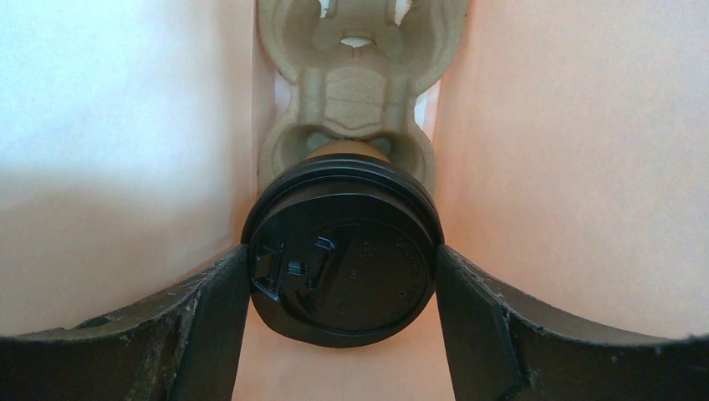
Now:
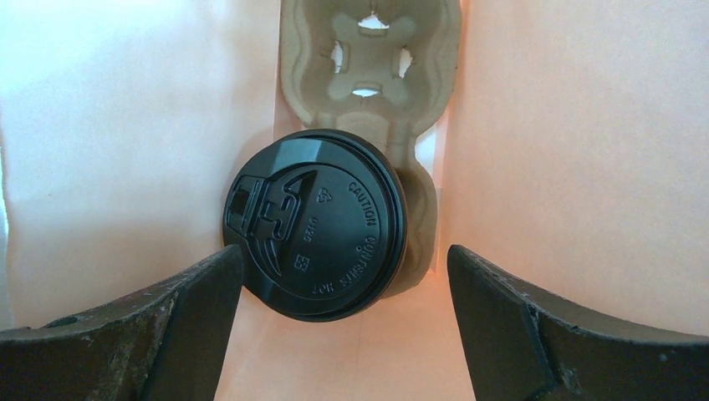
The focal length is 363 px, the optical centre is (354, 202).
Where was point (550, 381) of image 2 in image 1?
on the gripper
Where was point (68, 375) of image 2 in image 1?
on the gripper
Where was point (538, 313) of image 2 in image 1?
on the gripper
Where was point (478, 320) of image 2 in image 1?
on the gripper
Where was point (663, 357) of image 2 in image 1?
on the gripper
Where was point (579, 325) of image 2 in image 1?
on the gripper
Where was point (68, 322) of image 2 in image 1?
on the gripper
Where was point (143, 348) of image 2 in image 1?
on the gripper
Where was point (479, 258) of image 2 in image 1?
on the gripper
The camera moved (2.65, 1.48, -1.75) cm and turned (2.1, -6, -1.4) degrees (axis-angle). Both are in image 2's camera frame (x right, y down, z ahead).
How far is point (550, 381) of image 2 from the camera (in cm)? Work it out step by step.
Match in image 1: it moves with the camera, so can't triangulate
Depth by eye ≈ 7.3 cm
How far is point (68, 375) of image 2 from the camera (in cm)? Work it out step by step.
Match in image 1: it moves with the camera, so can't triangulate
Depth by eye ≈ 5.6 cm
